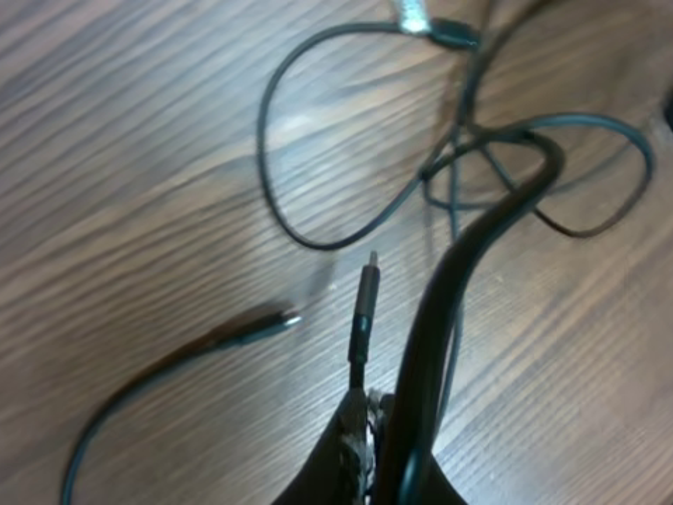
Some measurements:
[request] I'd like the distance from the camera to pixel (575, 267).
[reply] Around 10.4 inches.
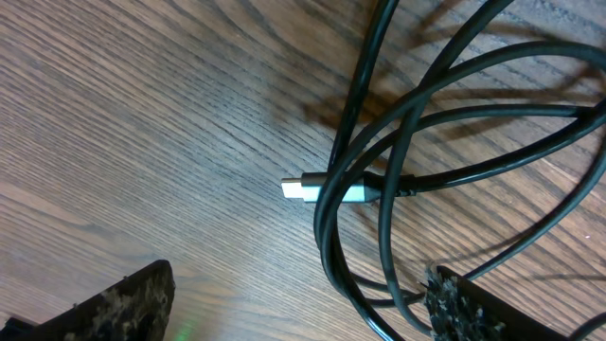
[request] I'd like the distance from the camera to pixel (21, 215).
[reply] Around 7.4 inches.
